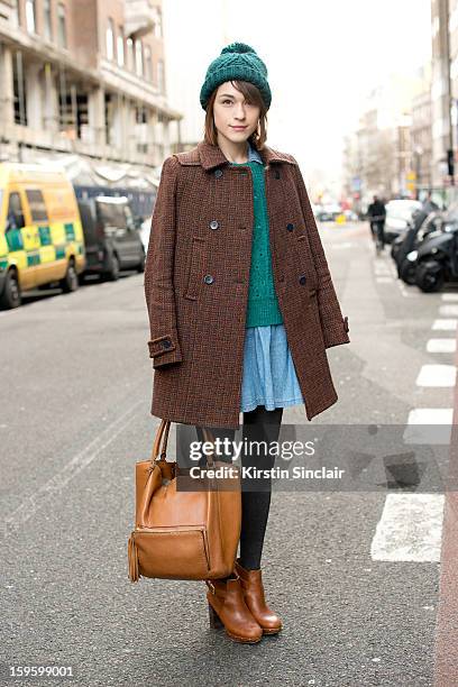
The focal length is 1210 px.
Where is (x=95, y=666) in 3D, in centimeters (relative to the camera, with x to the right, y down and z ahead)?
(-42, 101, 379)

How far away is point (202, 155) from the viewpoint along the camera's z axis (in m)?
3.88

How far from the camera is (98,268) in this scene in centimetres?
2667

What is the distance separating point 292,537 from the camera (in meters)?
5.29

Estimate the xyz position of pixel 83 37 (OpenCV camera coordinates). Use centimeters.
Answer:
(-660, -1389, 5512)

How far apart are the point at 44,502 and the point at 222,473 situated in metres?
2.55

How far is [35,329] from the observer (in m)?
15.8

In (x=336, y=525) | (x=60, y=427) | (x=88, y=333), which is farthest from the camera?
(x=88, y=333)

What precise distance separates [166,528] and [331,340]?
35.4 inches

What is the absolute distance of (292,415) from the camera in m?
8.55

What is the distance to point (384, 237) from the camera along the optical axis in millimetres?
37750

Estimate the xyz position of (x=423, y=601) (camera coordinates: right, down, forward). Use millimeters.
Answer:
(693, 917, 4320)

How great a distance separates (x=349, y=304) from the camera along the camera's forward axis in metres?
18.0

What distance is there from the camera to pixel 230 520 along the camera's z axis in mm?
3719

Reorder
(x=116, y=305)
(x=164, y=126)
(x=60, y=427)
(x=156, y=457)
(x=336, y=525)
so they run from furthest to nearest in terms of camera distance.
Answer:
1. (x=164, y=126)
2. (x=116, y=305)
3. (x=60, y=427)
4. (x=336, y=525)
5. (x=156, y=457)

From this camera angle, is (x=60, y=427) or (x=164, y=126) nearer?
(x=60, y=427)

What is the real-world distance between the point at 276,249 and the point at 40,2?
46511 millimetres

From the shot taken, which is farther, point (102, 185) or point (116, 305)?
point (102, 185)

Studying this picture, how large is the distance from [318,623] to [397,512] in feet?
5.17

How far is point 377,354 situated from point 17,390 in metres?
3.63

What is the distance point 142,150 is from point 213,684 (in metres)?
65.3

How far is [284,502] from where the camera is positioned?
5.94 metres

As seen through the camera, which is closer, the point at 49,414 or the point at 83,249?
the point at 49,414
